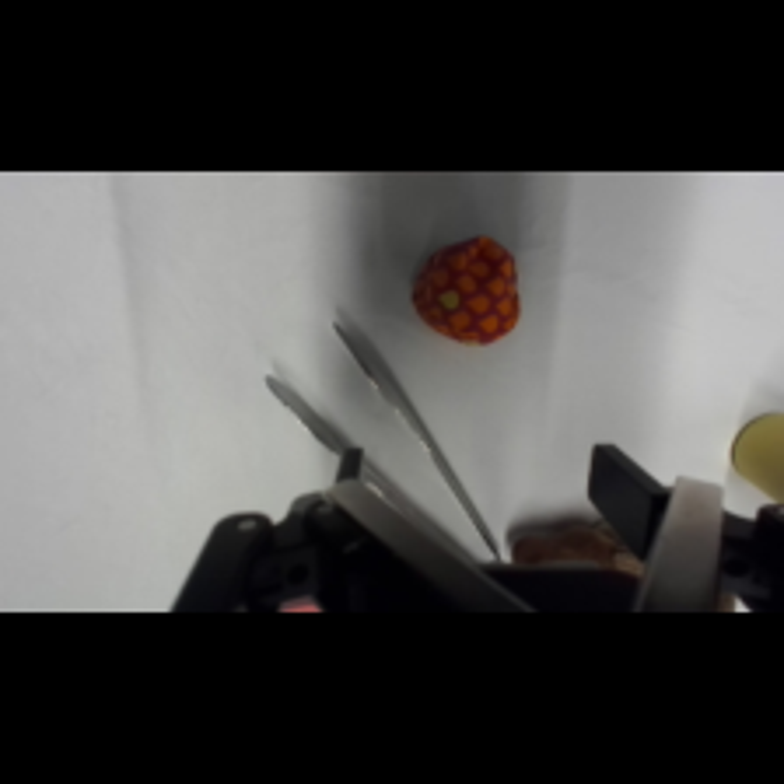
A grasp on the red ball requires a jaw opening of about 61mm.
